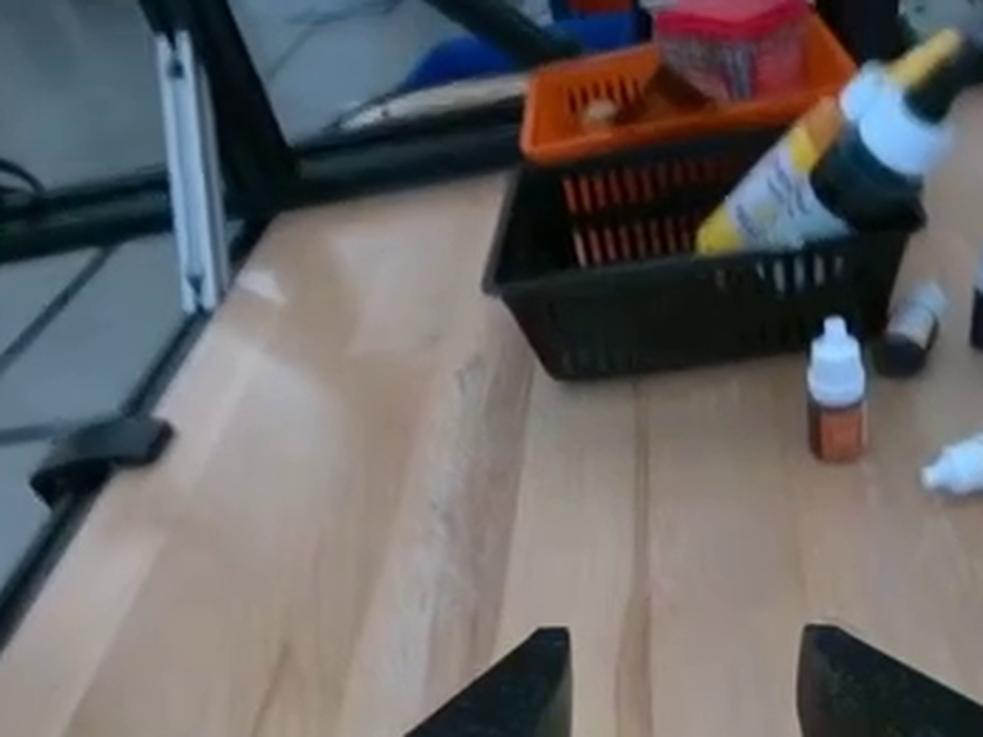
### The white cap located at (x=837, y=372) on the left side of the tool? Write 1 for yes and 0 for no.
0

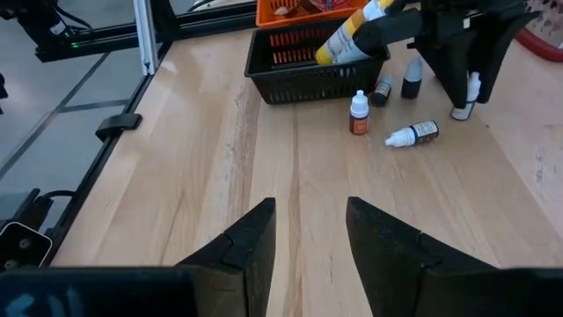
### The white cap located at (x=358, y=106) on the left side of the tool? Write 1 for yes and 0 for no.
0

